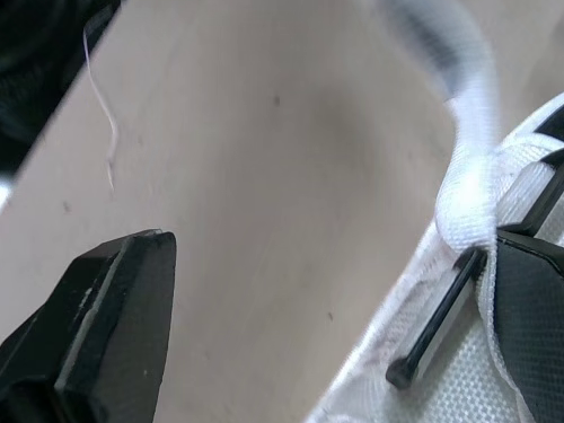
Estimate how far from the lens the point at x=385, y=326 is.
(A) 12.4 cm
(B) 8.2 cm
(C) 18.6 cm
(D) 28.0 cm
-> A
Less than 10 cm from the camera: is that where the point at x=41, y=168 is?
(A) No
(B) Yes
-> A
Need depth of the point at x=322, y=41 from the camera.
(A) 15.7 cm
(B) 3.9 cm
(C) 7.9 cm
(D) 2.0 cm
-> A
i need the depth for the point at x=299, y=129
(A) 26.8 cm
(B) 15.2 cm
(C) 8.7 cm
(D) 47.0 cm
-> B
Would you say the point at x=146, y=208 sits under 20 cm away from the camera?
(A) No
(B) Yes
-> B
Identify whichever of the point at x=455, y=394 and the point at x=120, y=319 lies farther from the camera.
(A) the point at x=120, y=319
(B) the point at x=455, y=394
-> B
How long would a straight line from the point at x=299, y=129 to the point at x=41, y=168 be?
(A) 13.3 cm
(B) 4.4 cm
(C) 6.4 cm
(D) 9.2 cm
-> D
Straight-line distance, the point at x=146, y=208 to the point at x=455, y=394?
(A) 10.8 cm
(B) 6.4 cm
(C) 3.8 cm
-> A
